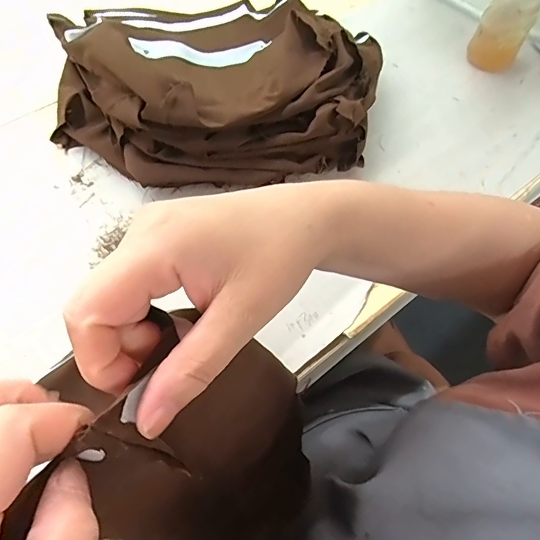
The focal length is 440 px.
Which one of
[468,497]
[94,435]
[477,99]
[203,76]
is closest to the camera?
[94,435]

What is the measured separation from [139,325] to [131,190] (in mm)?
337

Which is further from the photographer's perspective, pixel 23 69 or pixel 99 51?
pixel 23 69

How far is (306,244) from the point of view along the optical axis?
19.1 centimetres

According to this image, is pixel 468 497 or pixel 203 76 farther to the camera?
pixel 203 76

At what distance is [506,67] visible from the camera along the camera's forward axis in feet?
1.95

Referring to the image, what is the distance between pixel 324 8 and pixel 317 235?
2.112 ft

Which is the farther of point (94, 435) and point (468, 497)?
point (468, 497)

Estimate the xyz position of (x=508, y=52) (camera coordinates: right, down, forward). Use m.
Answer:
(0.318, -0.290, 0.569)

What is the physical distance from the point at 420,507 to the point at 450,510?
14 mm

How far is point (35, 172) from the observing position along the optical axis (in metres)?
0.50

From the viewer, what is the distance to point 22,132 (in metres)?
0.52

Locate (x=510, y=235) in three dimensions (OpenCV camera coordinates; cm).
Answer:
(15.7, -2.2, 28.3)

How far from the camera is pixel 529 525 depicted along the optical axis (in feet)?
0.62

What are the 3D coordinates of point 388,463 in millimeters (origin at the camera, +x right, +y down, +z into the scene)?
(65, 105, 240)

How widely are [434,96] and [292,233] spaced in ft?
1.54

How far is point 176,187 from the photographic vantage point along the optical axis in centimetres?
48.3

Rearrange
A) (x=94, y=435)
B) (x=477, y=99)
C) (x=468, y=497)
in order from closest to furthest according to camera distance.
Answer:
(x=94, y=435), (x=468, y=497), (x=477, y=99)

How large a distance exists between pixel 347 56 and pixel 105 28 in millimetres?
263

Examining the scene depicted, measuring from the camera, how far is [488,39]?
571mm

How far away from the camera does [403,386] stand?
1.624 ft

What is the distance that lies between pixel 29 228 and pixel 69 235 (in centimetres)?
4.6

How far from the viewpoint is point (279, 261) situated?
17.9 cm
